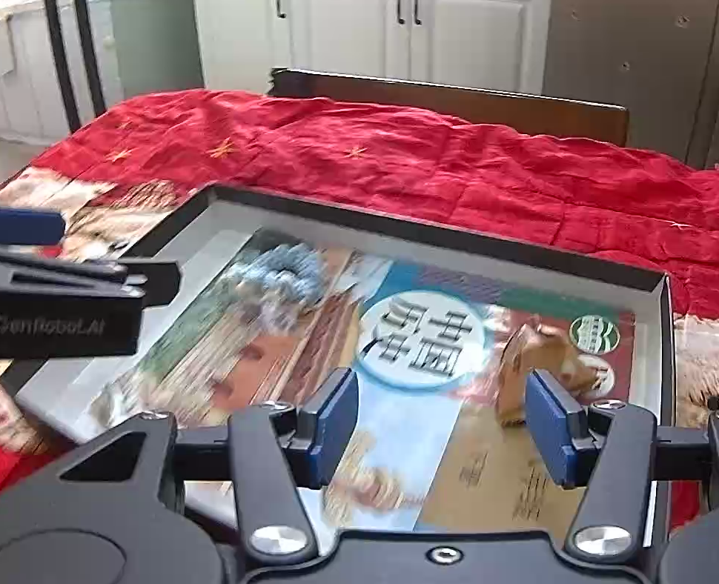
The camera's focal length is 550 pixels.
**Question:** What is the distance between the surface at [196, 18] and the surface at [350, 73], measured point to point in centimeters? Round it. Don't use digits.
**Answer:** eighty-two centimetres

**Question:** Out of the surface at [640, 18] and the surface at [660, 371], which one is the farther away?
**Answer:** the surface at [640, 18]

**Question:** At what distance from the camera does the surface at [350, 73] appear in centimeters? Round it. Don't use digits.
**Answer:** one hundred eighty-one centimetres

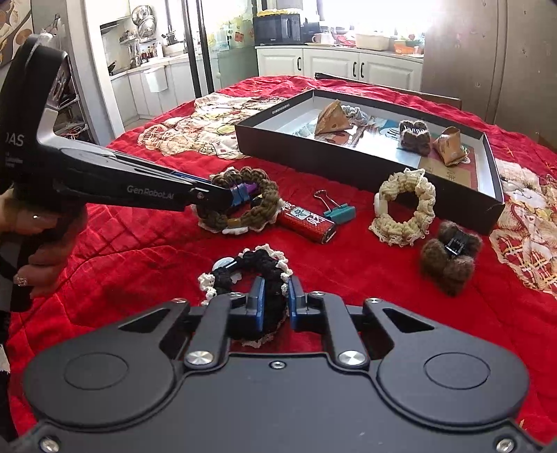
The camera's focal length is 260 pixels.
**Question:** What is the distance between the surface at [446, 40] and the surface at [460, 150], measured point to point in centimeters? Round it. Don't use digits.
**Answer:** one hundred sixteen centimetres

**Question:** Out of the surface at [246, 403] and the surface at [447, 182], which one is the farther away?
**Answer:** the surface at [447, 182]

**Question:** At what distance from the camera does the surface at [460, 150] appear in centimeters? Round it. Don't use digits.
**Answer:** twenty-eight centimetres

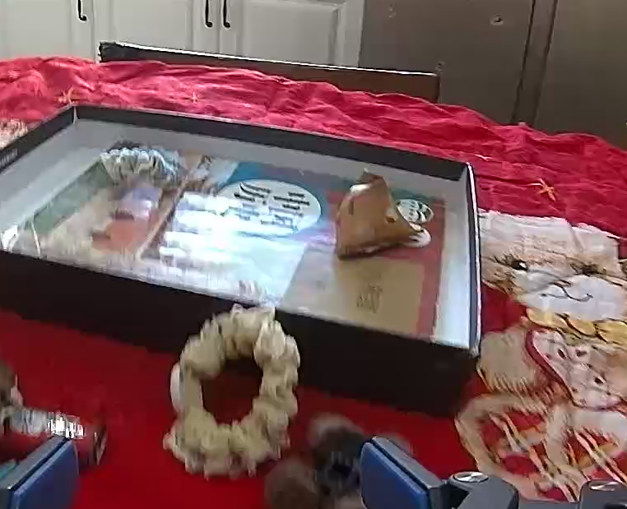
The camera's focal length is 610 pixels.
**Question:** What is the distance between the surface at [18, 48] and the surface at [39, 261], measured point to point in centimeters? Round it. Don't use digits.
**Answer:** two hundred seven centimetres

**Question:** Out of the surface at [18, 48] and the surface at [338, 129], which one is the farther away?
**Answer:** the surface at [18, 48]

**Question:** At what distance from the camera does the surface at [150, 210] appear in centimeters? Round it. Don't use digits.
**Answer:** forty centimetres

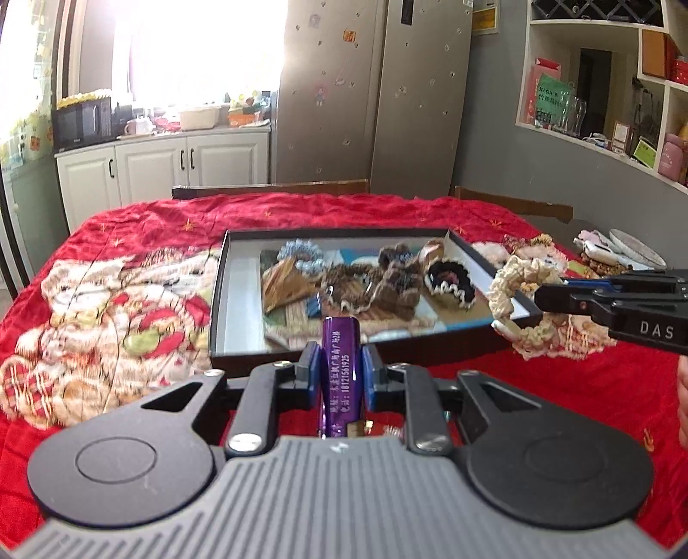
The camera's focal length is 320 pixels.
**Question:** What is the distance between the surface at [149, 388] and the surface at [323, 220], measured point to point in centimeters? Round it. Don't use digits.
**Answer:** thirty-nine centimetres

**Question:** Out of the surface at [434, 20] and the surface at [200, 318], which one is the farther away?
**Answer:** the surface at [434, 20]

**Question:** At what distance from the camera does the surface at [102, 210] appear in centimeters? Round it. Don't use digits.
**Answer:** one hundred fifty-one centimetres

